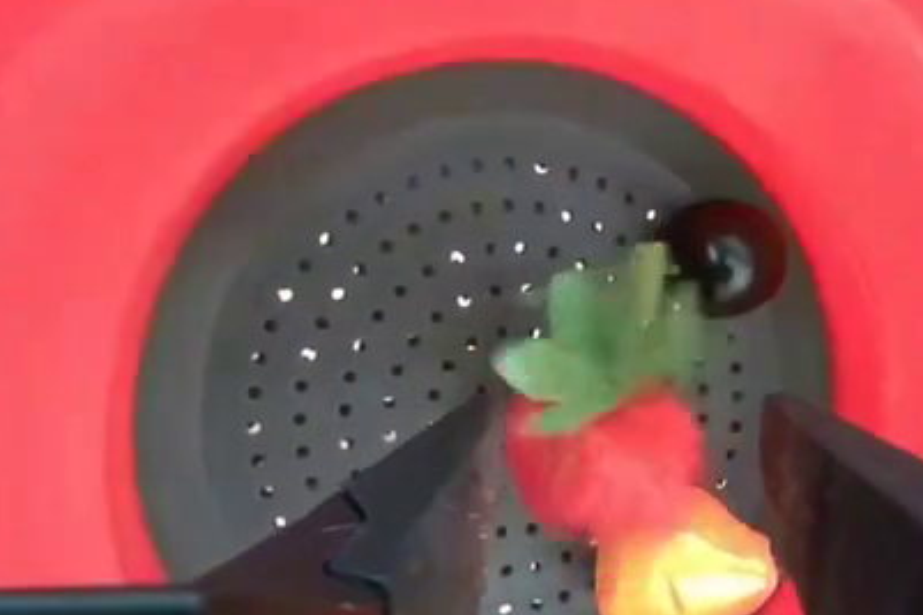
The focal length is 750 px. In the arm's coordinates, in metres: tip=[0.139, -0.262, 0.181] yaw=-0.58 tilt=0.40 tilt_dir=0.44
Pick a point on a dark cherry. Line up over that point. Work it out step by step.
Dark cherry: at (730, 252)
Where the gripper would land: (592, 401)
Gap right in the picture ≈ 0.029 m
Gap up in the picture ≈ 0.029 m
Picture right, in the arm's axes = (cos(yaw), sin(yaw)) = (cos(-0.58), sin(-0.58)) = (0.836, -0.548)
Picture up, in the arm's axes = (-sin(yaw), cos(yaw)) = (0.548, 0.836)
Move = gap right × picture right + gap up × picture up = 0.029 × (0.836, -0.548) + 0.029 × (0.548, 0.836) = (0.040, 0.008) m
Target = tip + move = (0.139, -0.262) + (0.040, 0.008) = (0.179, -0.254) m
Length of the move = √(0.040² + 0.008²) = 0.041 m
Already lined up (within 0.02 m)? 0.041 ≥ 0.02, so no
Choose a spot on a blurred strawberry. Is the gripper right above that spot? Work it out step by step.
Blurred strawberry: at (615, 461)
Where the gripper would land: (592, 401)
Gap right in the picture ≈ 0.004 m
Gap up in the picture ≈ -0.011 m
Picture right, in the arm's axes = (cos(yaw), sin(yaw)) = (cos(-0.58), sin(-0.58)) = (0.836, -0.548)
Picture up, in the arm's axes = (-sin(yaw), cos(yaw)) = (0.548, 0.836)
Move = gap right × picture right + gap up × picture up = 0.004 × (0.836, -0.548) + (-0.011) × (0.548, 0.836) = (-0.003, -0.011) m
Target = tip + move = (0.139, -0.262) + (-0.003, -0.011) = (0.136, -0.273) m
Length of the move = √((-0.003)² + (-0.011)²) = 0.011 m
Lined up (within 0.02 m)? 0.011 < 0.02, so yes
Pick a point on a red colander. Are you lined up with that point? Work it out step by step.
Red colander: at (192, 127)
Where the gripper would land: (592, 401)
Gap right in the picture ≈ -0.065 m
Gap up in the picture ≈ 0.044 m
Picture right, in the arm's axes = (cos(yaw), sin(yaw)) = (cos(-0.58), sin(-0.58)) = (0.836, -0.548)
Picture up, in the arm's axes = (-sin(yaw), cos(yaw)) = (0.548, 0.836)
Move = gap right × picture right + gap up × picture up = -0.065 × (0.836, -0.548) + 0.044 × (0.548, 0.836) = (-0.030, 0.072) m
Target = tip + move = (0.139, -0.262) + (-0.030, 0.072) = (0.109, -0.190) m
Length of the move = √((-0.030)² + 0.072²) = 0.078 m
Lined up (within 0.02 m)? 0.078 ≥ 0.02, so no
